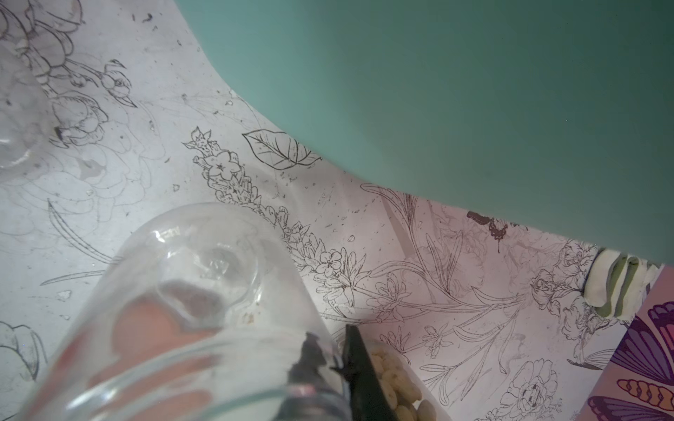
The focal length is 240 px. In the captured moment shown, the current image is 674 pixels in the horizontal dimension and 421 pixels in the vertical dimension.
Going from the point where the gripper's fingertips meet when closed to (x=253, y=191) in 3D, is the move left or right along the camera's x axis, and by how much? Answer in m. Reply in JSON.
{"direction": "left", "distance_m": 0.057}

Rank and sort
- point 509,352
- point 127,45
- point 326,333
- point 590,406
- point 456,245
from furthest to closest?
point 590,406, point 509,352, point 456,245, point 326,333, point 127,45

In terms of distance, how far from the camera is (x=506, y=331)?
286 mm

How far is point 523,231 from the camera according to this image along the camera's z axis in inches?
10.56

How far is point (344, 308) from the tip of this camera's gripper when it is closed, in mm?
122

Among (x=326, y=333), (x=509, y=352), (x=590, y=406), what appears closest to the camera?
(x=326, y=333)

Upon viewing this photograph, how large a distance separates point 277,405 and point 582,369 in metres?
0.50

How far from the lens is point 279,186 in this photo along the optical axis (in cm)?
17.9

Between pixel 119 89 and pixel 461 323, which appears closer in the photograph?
pixel 119 89

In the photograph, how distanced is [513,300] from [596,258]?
15.4 cm

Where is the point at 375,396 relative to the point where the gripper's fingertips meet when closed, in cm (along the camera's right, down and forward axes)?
(1.1, -0.4, -3.3)

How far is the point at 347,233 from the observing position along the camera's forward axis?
201 mm

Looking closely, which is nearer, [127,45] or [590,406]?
[127,45]

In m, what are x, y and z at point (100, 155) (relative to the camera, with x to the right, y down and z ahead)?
(-0.140, -0.029, 0.144)

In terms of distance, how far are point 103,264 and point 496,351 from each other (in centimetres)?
39.2

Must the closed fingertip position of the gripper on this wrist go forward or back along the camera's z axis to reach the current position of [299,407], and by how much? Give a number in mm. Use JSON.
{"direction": "back", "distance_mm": 36}

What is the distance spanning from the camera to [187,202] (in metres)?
0.16

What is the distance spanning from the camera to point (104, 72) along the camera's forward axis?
139 mm

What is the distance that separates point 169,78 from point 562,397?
588mm

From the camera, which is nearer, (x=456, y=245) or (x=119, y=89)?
(x=119, y=89)

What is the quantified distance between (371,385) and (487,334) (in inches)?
11.26

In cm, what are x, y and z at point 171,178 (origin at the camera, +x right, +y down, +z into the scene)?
(-10.5, -1.7, 15.7)

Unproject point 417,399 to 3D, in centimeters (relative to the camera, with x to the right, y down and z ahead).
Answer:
(5.7, 11.9, 15.7)

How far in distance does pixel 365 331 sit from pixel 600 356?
420mm

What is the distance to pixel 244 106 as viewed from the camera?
164mm

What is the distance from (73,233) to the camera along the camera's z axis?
5.72 inches

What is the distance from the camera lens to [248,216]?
0.17 meters
